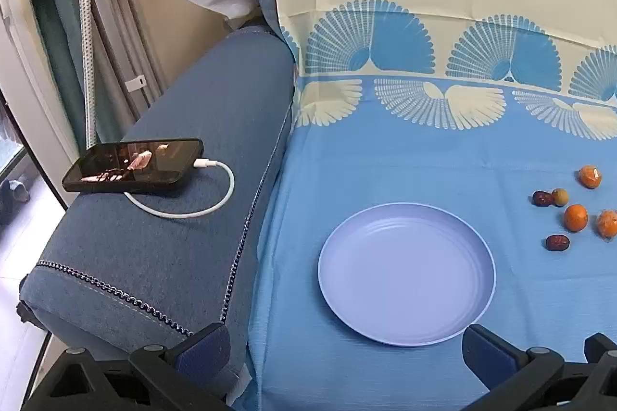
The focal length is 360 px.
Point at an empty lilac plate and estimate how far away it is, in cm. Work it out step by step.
Location: (354, 275)
Opposite edges: (317, 274), (496, 274)
Apparent span = 496 - 317 = 179 px
Actual span: about 20.1 cm
Depth = focal length * actual span / apparent span = 360 * 20.1 / 179 = 40.4 cm
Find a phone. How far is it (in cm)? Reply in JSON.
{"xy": [135, 164], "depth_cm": 31.6}
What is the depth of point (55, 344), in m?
0.740
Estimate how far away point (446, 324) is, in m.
0.363
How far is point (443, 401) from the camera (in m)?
0.312
